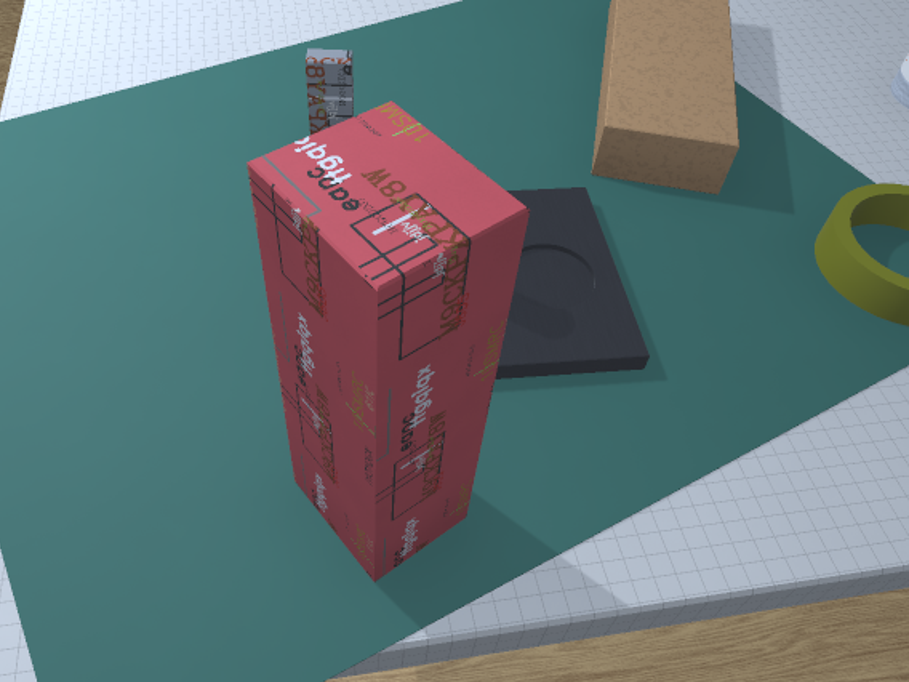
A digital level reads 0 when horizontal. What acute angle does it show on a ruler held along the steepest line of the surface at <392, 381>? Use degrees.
90
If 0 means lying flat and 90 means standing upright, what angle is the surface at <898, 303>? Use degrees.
90
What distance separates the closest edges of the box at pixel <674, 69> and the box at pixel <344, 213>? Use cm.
24
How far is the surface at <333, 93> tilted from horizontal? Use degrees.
90
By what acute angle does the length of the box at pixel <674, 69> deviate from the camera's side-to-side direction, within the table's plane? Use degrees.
80
